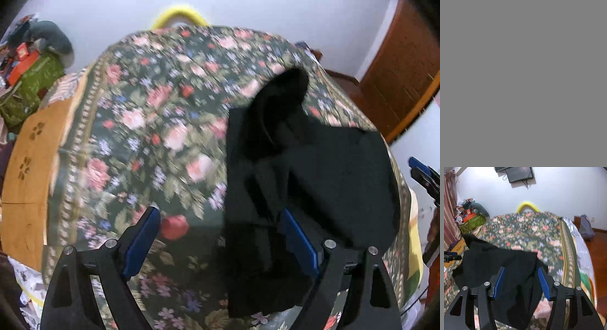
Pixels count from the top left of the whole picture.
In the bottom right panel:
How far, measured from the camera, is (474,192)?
41.70 inches

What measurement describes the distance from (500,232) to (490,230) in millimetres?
123

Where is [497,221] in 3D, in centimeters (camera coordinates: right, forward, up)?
(-24.0, 62.3, 23.8)

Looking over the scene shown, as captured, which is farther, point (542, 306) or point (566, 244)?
point (566, 244)

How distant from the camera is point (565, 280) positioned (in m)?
0.15

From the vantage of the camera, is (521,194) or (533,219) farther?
(521,194)

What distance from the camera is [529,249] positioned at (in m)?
0.26

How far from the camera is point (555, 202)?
1.03m

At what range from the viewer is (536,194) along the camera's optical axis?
1.00m

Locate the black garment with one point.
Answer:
[492, 262]

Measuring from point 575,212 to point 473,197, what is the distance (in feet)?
6.77

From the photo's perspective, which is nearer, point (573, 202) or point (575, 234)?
point (575, 234)

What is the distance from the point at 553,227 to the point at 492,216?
1.45 m

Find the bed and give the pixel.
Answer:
(523, 229)

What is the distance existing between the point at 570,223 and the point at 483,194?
160.1 centimetres

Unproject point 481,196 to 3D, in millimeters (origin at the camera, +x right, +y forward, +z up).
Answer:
(-897, 1135, 1084)

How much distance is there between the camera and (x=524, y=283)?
159mm

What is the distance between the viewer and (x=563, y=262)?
0.640 feet

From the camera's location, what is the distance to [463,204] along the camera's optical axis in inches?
40.34
